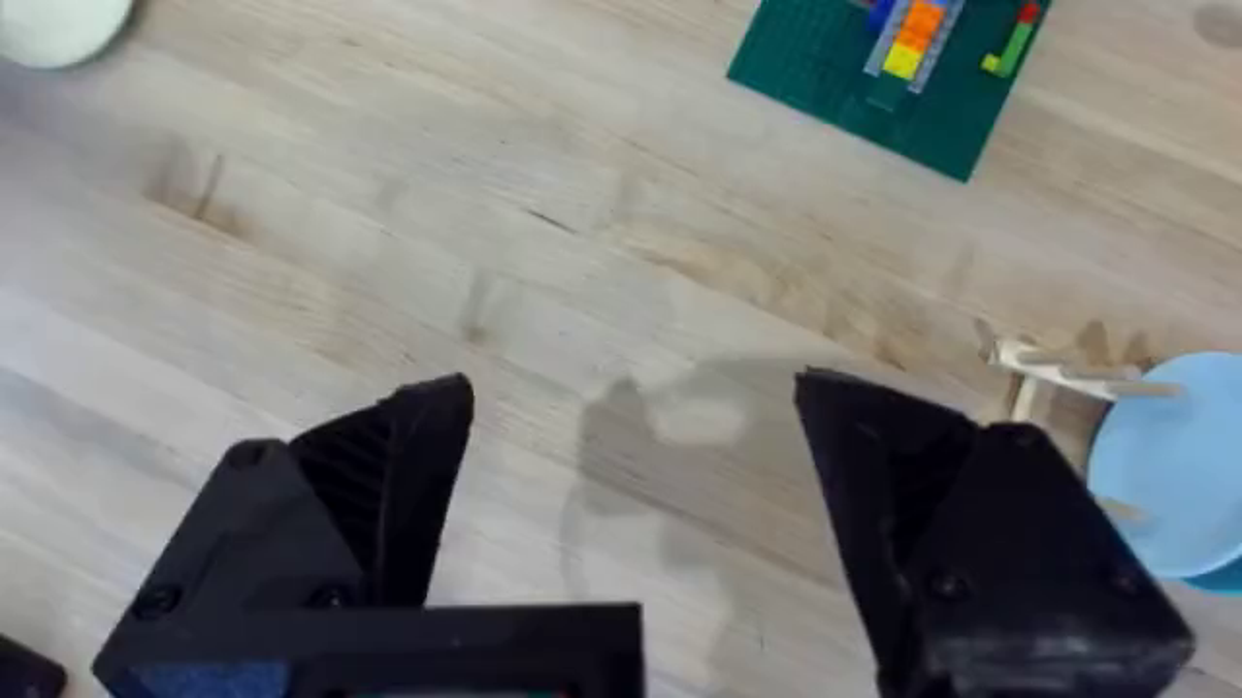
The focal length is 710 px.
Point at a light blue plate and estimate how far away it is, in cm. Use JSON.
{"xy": [1167, 452], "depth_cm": 37.7}
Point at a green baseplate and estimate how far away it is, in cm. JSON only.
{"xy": [808, 41], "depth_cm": 43.6}
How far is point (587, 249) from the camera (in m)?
0.439
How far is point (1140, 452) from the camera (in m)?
0.388
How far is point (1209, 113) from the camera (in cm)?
42.2
